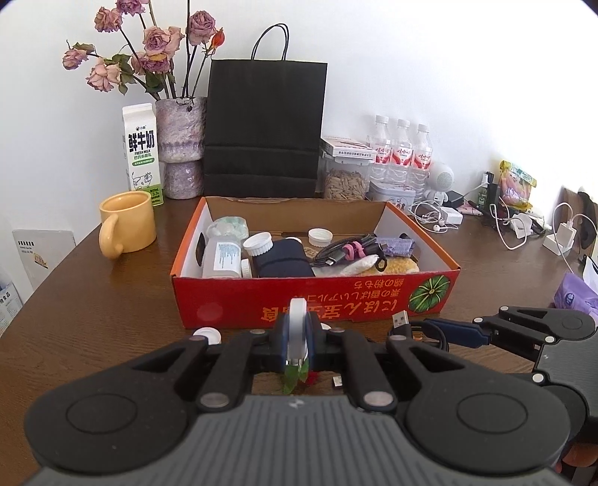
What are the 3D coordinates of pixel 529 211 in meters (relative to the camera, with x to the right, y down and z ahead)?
(0.845, -0.140, 0.751)

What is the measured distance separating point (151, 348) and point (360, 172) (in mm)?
545

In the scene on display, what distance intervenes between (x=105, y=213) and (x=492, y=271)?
0.69m

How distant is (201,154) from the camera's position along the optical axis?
1.920 ft

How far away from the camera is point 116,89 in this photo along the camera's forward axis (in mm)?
558

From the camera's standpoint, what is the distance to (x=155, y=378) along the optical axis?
62 millimetres

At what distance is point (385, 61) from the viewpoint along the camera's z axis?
1.898 ft

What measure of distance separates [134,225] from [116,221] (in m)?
0.04

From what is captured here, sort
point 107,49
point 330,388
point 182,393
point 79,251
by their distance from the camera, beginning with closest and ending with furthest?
1. point 182,393
2. point 330,388
3. point 79,251
4. point 107,49

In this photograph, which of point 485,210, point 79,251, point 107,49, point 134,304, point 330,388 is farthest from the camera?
point 485,210

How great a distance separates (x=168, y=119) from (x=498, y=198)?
951 mm

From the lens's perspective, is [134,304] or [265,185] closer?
[134,304]

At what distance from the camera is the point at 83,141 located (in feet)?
2.01

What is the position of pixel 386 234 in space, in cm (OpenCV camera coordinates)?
(15.9, -2.7, 48.4)

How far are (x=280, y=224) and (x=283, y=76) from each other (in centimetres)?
32.1

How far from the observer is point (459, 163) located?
0.72m

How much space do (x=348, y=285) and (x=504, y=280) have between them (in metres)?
0.37

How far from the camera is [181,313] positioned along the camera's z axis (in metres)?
0.27

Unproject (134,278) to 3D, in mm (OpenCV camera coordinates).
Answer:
(-232, 41, 349)

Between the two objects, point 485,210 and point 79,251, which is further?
point 485,210

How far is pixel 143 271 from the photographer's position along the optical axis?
365mm

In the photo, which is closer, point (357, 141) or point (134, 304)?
point (134, 304)

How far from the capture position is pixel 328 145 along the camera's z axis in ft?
1.86
